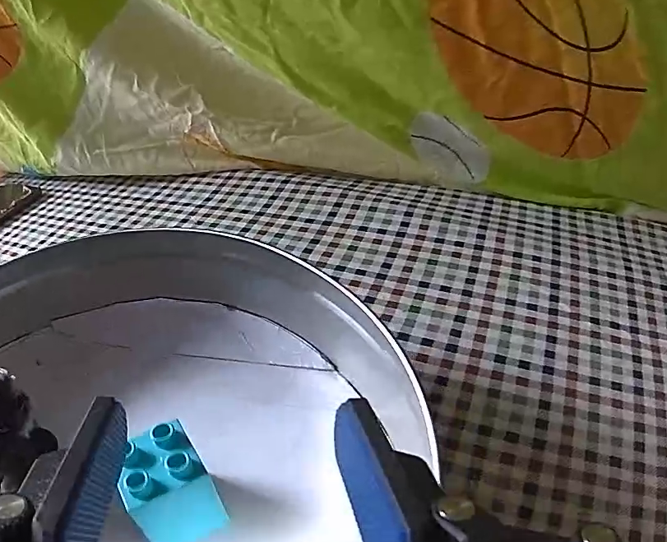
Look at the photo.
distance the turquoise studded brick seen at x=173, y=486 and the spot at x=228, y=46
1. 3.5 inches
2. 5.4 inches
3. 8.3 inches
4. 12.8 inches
4. 12.8 inches
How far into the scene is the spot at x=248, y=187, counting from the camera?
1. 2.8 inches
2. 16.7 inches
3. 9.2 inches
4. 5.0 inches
2. 16.7 inches
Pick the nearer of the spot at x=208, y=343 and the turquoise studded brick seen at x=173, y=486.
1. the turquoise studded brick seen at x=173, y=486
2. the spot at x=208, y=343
1. the turquoise studded brick seen at x=173, y=486
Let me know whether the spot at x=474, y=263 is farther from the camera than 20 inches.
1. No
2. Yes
1. No
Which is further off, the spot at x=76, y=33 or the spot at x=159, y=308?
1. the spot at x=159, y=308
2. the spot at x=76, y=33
2. the spot at x=76, y=33
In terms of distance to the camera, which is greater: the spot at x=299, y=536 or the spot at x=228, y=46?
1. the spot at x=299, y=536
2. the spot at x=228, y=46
2. the spot at x=228, y=46
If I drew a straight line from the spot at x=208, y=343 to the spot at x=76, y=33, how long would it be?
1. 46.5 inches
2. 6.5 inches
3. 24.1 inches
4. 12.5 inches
4. 12.5 inches
